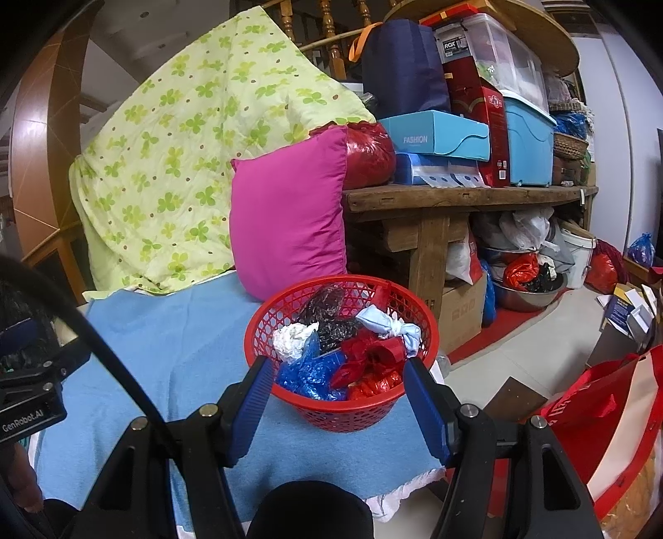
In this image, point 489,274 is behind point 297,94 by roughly 14.6 in.
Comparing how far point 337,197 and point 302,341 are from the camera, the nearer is point 302,341.
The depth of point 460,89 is 19.6 in.
